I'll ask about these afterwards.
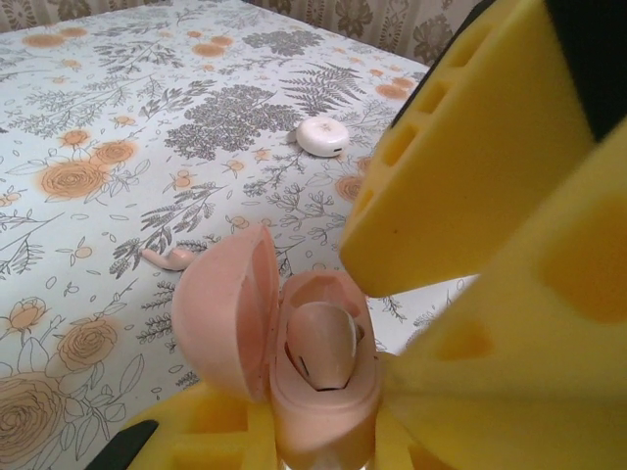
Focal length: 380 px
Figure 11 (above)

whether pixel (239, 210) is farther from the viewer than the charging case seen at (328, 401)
yes
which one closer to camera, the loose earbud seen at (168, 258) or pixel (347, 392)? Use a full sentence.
Between the loose earbud seen at (168, 258) and pixel (347, 392), the lens is nearest to pixel (347, 392).
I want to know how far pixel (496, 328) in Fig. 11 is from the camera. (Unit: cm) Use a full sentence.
The distance between the lens and pixel (496, 328) in Fig. 11 is 3.5 cm.
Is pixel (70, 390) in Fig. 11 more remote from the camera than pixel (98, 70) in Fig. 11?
no
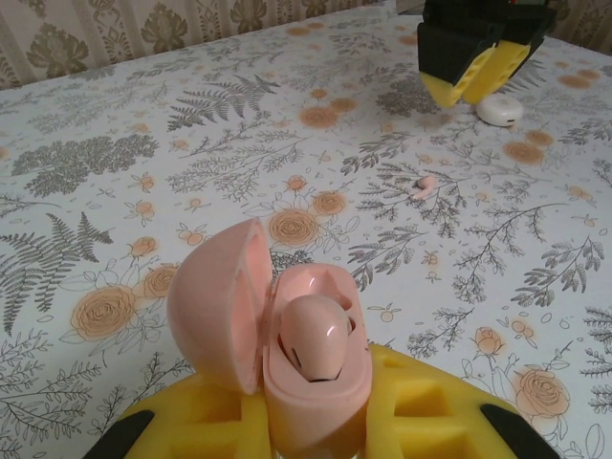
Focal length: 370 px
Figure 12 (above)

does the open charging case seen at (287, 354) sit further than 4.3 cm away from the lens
yes
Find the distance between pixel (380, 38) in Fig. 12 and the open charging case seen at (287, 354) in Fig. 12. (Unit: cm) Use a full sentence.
Taking depth into account, pixel (380, 38) in Fig. 12 and the open charging case seen at (287, 354) in Fig. 12 are 62.8 cm apart.
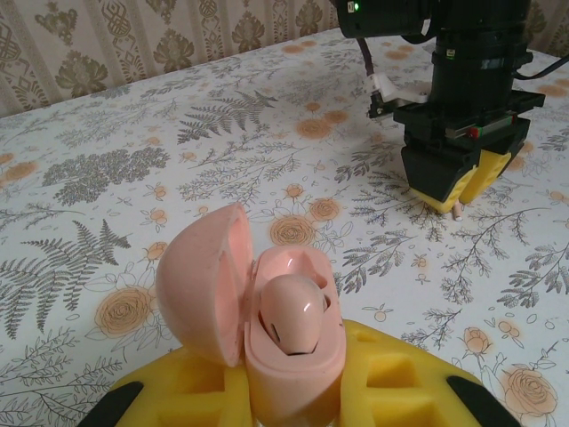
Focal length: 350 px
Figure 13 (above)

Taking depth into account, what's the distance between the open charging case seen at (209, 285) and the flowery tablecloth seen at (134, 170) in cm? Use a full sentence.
The distance from the open charging case seen at (209, 285) to the flowery tablecloth seen at (134, 170) is 35.4 cm.
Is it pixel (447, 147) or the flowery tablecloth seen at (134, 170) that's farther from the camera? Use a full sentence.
Of the pair pixel (447, 147) and the flowery tablecloth seen at (134, 170), the one farther out is the flowery tablecloth seen at (134, 170).
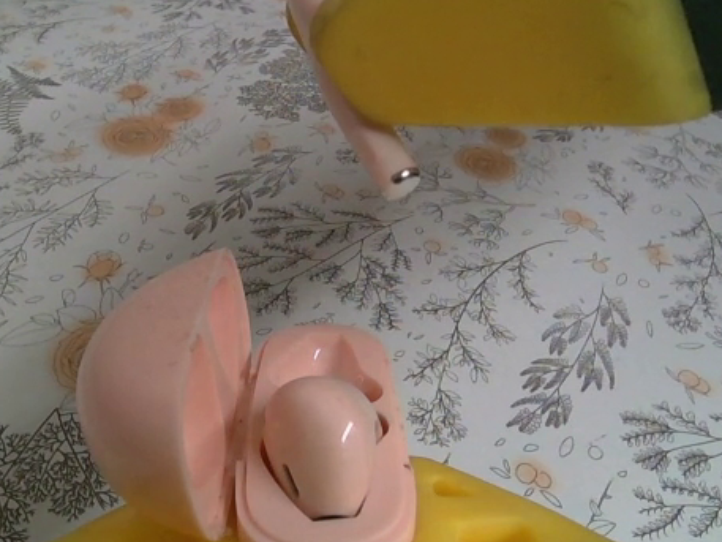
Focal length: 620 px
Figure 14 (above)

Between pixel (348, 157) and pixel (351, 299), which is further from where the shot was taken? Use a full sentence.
Comparing pixel (348, 157) and pixel (351, 299), the more distant object is pixel (348, 157).
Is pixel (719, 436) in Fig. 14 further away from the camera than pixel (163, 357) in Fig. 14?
yes
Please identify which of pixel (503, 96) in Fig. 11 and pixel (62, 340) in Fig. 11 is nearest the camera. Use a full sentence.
Of pixel (503, 96) in Fig. 11 and pixel (62, 340) in Fig. 11, the one in front from the camera's view is pixel (503, 96) in Fig. 11.
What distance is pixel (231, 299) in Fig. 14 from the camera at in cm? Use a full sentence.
The camera is separated from pixel (231, 299) in Fig. 14 by 9.0 cm.
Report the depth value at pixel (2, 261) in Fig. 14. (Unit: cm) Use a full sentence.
The range from the camera to pixel (2, 261) in Fig. 14 is 28.0 cm.
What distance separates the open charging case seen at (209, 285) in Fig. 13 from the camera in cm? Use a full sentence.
As far as I can tell, the open charging case seen at (209, 285) in Fig. 13 is 6.2 cm from the camera.
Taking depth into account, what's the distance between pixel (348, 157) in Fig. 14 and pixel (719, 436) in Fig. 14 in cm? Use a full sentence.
The estimated distance from pixel (719, 436) in Fig. 14 to pixel (348, 157) in Fig. 14 is 24.0 cm.
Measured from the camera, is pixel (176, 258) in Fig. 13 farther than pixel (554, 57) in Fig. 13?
no
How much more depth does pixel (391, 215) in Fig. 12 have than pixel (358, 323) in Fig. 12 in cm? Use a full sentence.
Along the optical axis, pixel (391, 215) in Fig. 12 is offset behind pixel (358, 323) in Fig. 12 by 23.6 cm.
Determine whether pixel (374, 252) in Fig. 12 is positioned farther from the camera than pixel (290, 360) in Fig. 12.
yes
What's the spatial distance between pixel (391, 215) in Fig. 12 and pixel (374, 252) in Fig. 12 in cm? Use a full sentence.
The Euclidean distance from pixel (391, 215) in Fig. 12 to pixel (374, 252) in Fig. 12 measures 4.5 cm.
